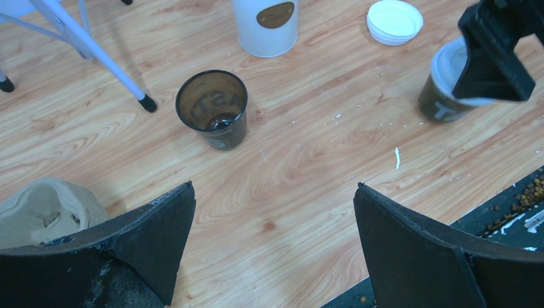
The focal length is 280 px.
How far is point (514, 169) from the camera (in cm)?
38.9
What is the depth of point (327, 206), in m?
0.38
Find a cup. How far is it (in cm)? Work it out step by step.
Location: (442, 108)
Opposite edges: (433, 56), (462, 116)
Apparent size = √((462 - 433)² + (116 - 56)²) = 67 px
Actual size ≈ 9.0 cm
Depth = focal length · actual size / apparent size = 280 · 9.0 / 67 = 37.6 cm
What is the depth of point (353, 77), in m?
0.46
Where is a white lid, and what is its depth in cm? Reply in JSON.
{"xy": [450, 58], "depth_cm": 32.9}
